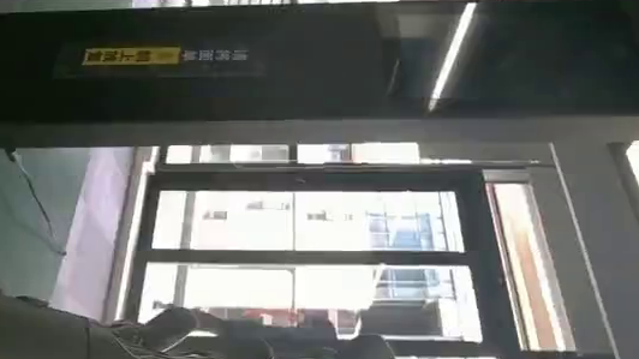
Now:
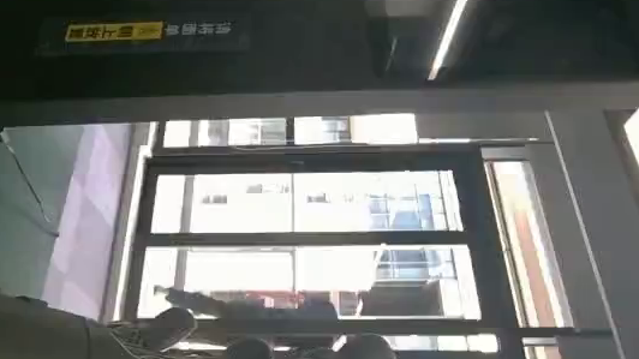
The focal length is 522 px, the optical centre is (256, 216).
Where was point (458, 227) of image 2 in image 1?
[458, 248]
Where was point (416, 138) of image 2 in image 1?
[417, 159]
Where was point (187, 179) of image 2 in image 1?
[189, 195]
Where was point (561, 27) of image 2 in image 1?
[570, 60]
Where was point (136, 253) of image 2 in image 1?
[136, 269]
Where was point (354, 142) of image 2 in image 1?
[356, 161]
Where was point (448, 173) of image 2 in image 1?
[449, 194]
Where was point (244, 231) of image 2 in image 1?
[245, 248]
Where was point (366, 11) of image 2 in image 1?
[381, 41]
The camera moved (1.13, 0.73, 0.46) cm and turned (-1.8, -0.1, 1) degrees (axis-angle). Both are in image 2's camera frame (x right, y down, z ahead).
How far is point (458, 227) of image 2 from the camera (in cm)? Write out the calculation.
In image 1: (458, 248)
Lens distortion: small
Corrected for the turn = (458, 248) rotated by (1.8, 0.1, -1) degrees = (459, 228)
Disparity in x = 459 - 458 = 1 px, too small to triangulate
Depth ≈ 278.8 cm
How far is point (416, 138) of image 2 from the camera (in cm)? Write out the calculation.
In image 1: (417, 159)
Lens distortion: small
Corrected for the turn = (417, 159) rotated by (1.8, 0.1, -1) degrees = (417, 139)
Disparity in x = 417 - 416 = 1 px, too small to triangulate
Depth ≈ 302.9 cm
